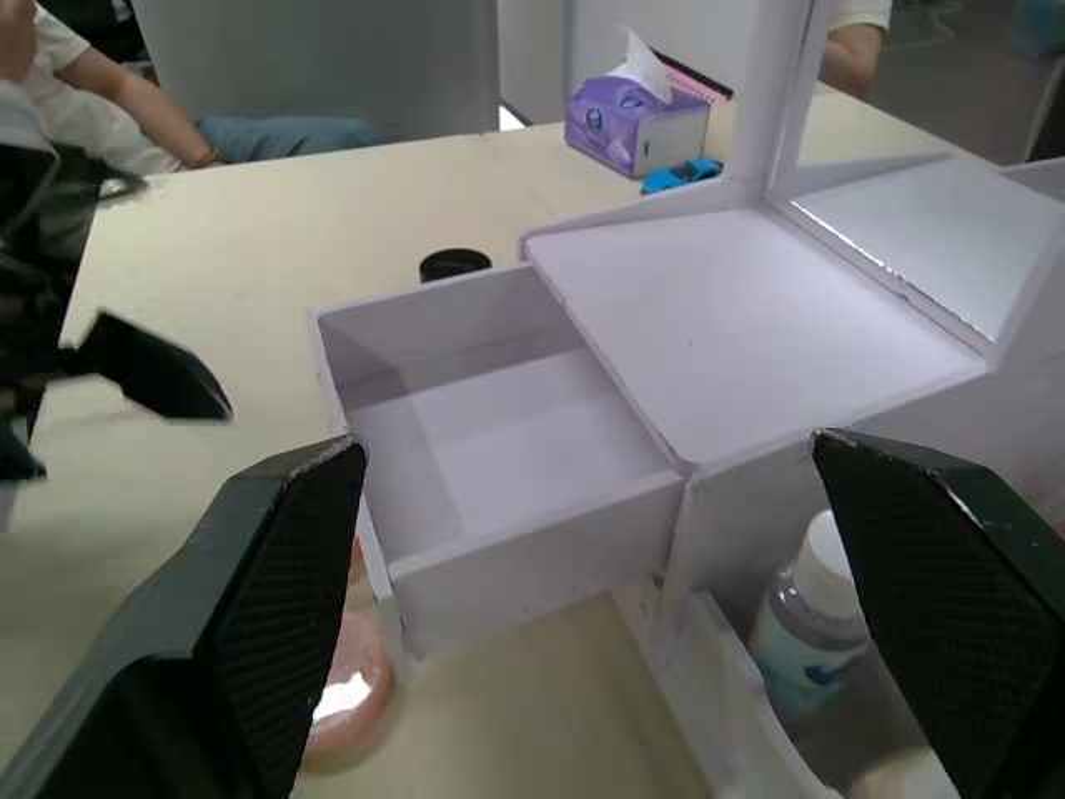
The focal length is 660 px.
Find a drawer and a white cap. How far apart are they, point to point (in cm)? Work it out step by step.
Drawer: pixel (523, 495), depth: about 24.0 cm
White cap: pixel (822, 575), depth: about 17.9 cm
Gap across the image: about 8.4 cm
Depth gap = 24.0 - 17.9 = 6.1 cm
Distance = sqrt(gap across the image^2 + depth gap^2) = sqrt(8.4^2 + 6.1^2) = 10.4 cm
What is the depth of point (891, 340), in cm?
24.1
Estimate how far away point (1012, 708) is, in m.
0.063
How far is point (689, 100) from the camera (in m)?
0.660
